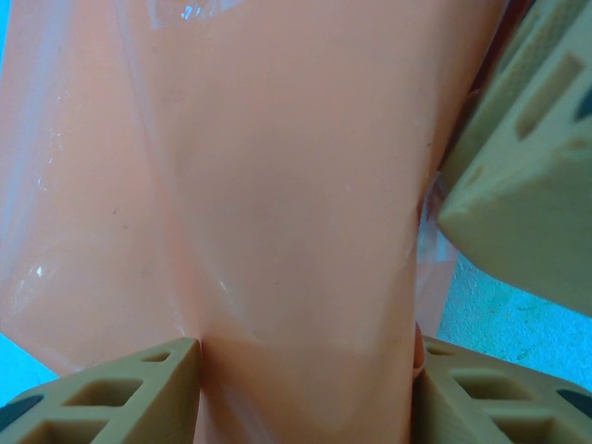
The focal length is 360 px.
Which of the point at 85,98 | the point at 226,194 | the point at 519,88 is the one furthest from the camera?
the point at 85,98

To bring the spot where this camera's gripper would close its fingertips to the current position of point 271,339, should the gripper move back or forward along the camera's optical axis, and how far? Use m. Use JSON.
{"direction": "back", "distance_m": 0.018}

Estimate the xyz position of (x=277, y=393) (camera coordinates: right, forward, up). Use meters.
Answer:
(-0.003, 0.074, -0.036)

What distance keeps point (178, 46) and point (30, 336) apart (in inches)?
4.30

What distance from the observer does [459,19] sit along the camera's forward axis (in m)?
0.069

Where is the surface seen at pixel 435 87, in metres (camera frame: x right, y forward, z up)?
(0.028, 0.069, 0.025)

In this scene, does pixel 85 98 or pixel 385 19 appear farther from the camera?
pixel 85 98

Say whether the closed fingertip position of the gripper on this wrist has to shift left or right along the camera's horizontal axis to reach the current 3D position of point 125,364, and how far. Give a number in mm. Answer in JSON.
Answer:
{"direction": "left", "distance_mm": 36}

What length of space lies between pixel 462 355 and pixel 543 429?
1.9 cm

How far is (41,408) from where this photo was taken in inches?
2.39

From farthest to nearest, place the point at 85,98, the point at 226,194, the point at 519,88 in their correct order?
the point at 85,98
the point at 226,194
the point at 519,88

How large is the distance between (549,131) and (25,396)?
0.297 ft

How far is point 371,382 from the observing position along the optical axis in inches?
2.66

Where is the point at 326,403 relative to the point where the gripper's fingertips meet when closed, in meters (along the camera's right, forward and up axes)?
(0.006, -0.024, -0.002)

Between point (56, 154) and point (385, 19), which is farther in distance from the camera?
point (56, 154)

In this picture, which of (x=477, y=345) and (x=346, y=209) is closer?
(x=346, y=209)

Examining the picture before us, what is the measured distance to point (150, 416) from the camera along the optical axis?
6.2cm

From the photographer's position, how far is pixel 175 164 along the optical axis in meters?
0.093

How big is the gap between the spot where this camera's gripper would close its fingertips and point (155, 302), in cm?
4.2

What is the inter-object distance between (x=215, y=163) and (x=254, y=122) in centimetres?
1.4

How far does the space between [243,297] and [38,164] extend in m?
0.108

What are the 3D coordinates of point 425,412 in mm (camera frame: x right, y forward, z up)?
(26, 70, -38)

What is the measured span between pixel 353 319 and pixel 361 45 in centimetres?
5.6

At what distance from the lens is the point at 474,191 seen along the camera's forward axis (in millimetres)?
50

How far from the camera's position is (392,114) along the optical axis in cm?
7.1

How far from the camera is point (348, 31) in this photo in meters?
0.077

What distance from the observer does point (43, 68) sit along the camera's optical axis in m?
0.138
